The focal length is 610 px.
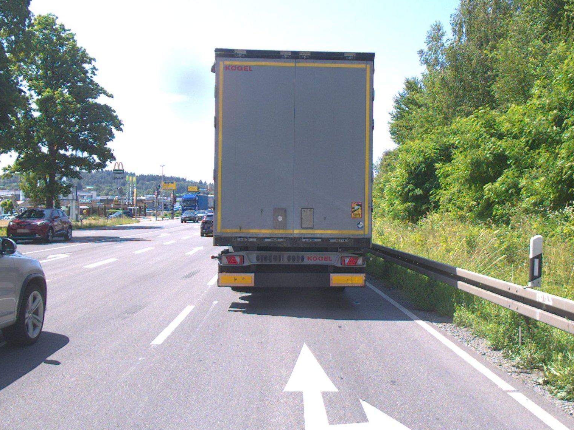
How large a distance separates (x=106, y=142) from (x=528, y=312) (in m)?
54.4

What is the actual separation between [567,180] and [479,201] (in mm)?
8427

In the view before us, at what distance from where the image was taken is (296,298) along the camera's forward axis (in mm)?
11278

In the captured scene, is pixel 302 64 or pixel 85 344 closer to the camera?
pixel 85 344

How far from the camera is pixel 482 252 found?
16.2 m

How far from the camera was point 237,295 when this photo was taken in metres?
11.7

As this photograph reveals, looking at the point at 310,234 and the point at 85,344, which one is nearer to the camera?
the point at 85,344

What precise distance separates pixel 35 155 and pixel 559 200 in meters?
48.1

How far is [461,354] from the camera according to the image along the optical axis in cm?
683

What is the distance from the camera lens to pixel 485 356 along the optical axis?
667 cm

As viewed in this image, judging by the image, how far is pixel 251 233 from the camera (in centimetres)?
965

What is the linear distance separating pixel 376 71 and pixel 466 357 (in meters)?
4.83

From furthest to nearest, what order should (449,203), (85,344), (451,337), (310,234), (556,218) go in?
(449,203) > (556,218) > (310,234) > (451,337) > (85,344)

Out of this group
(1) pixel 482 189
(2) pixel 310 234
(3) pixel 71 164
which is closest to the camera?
(2) pixel 310 234

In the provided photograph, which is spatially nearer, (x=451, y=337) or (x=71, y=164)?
(x=451, y=337)

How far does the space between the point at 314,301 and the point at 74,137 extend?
161 ft

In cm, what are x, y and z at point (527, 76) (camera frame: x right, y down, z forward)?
(903, -495, 2271)

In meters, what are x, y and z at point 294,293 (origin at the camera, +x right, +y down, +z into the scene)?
(0.15, 1.45, 11.87)

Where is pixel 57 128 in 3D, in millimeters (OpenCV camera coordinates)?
(-19307, -6961, 51872)

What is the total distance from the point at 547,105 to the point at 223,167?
1018cm

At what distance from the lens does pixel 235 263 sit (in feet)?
32.0

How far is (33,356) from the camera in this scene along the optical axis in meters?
6.62

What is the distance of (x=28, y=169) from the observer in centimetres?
5840
